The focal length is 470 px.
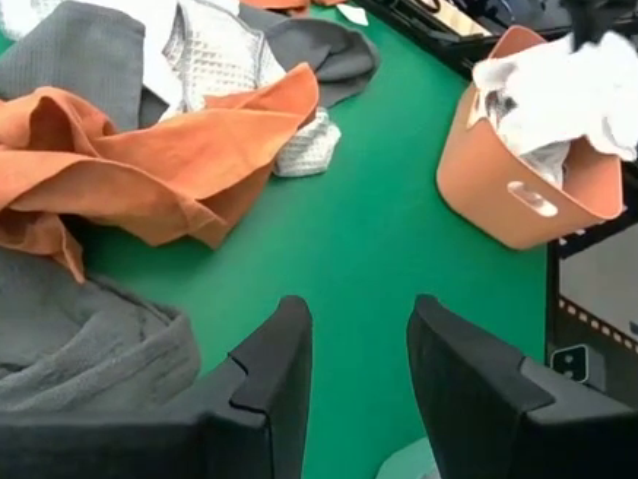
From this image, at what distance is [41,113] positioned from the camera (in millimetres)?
264

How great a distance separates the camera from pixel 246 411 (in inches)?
2.26

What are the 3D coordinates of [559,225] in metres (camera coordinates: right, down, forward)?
(0.263, -0.015, 0.516)

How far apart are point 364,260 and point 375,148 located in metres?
0.158

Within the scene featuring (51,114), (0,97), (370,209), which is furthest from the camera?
(370,209)

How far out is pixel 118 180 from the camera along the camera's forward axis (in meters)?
0.283

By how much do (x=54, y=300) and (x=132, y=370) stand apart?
0.377 feet

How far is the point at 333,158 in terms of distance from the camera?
1.733ft

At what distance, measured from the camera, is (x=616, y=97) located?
0.469m

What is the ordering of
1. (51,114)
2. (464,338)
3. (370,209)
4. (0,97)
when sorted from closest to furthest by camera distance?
(464,338) < (51,114) < (0,97) < (370,209)

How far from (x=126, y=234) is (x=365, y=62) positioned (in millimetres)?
361

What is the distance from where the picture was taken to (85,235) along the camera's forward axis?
0.372m

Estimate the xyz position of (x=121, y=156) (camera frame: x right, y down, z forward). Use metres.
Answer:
(-0.138, -0.058, 0.329)

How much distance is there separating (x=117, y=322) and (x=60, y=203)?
77mm

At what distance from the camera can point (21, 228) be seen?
311 millimetres

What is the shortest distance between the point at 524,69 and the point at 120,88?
426mm

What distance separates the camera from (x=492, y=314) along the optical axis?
52.4 cm

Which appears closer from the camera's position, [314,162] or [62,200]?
[62,200]

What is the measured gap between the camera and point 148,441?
0.115 feet

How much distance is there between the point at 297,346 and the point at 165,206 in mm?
260

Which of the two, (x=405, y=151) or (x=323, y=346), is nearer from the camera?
(x=323, y=346)

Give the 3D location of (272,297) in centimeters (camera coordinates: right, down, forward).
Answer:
(-4.1, 5.1, 41.8)

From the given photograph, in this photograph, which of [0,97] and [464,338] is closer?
[464,338]
